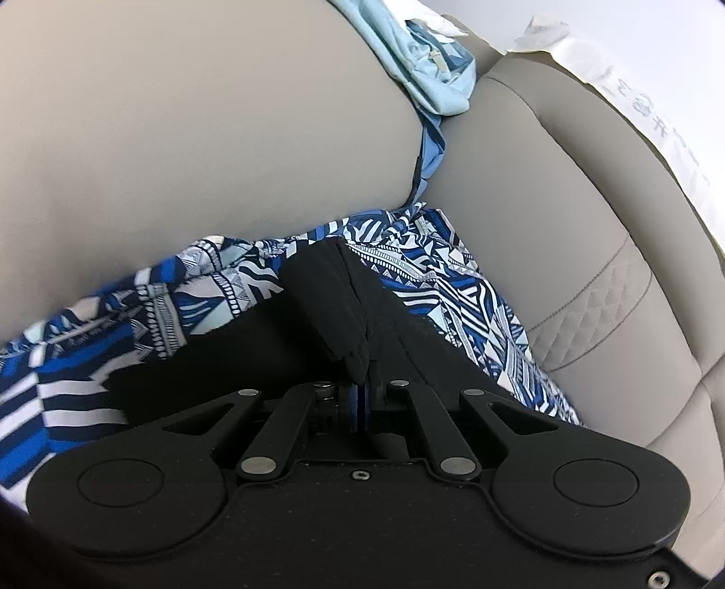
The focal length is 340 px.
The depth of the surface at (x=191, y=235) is 18 cm.
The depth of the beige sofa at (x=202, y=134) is 16 cm.
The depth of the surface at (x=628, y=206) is 38 cm.
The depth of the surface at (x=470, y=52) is 47 cm.
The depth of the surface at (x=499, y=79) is 42 cm.
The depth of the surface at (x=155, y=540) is 4 cm.
